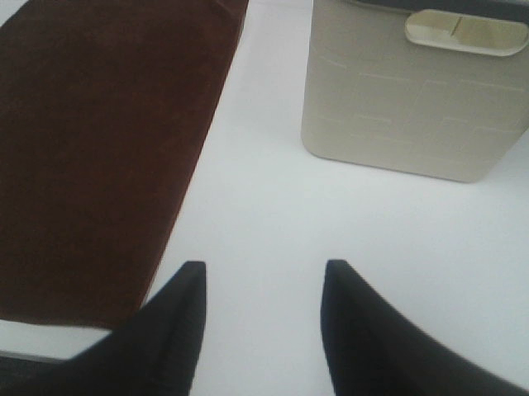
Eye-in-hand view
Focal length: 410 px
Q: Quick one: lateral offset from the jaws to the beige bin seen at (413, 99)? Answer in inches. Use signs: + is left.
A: -5.4
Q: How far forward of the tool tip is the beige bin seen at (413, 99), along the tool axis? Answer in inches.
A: 10.5
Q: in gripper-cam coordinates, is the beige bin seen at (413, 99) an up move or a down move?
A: up
